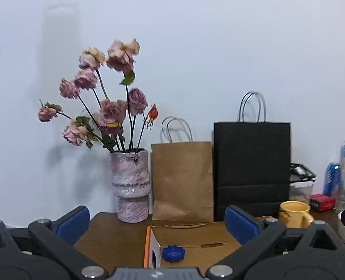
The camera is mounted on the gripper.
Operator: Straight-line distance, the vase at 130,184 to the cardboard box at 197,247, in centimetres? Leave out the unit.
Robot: 28.6
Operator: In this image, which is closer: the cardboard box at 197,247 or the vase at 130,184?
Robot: cardboard box
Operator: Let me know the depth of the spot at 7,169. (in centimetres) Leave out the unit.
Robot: 83.1
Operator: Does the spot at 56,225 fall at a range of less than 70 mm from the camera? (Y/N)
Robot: N.
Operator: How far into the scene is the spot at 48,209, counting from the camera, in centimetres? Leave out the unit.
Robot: 82.9
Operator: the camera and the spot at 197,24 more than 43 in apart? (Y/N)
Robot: N.
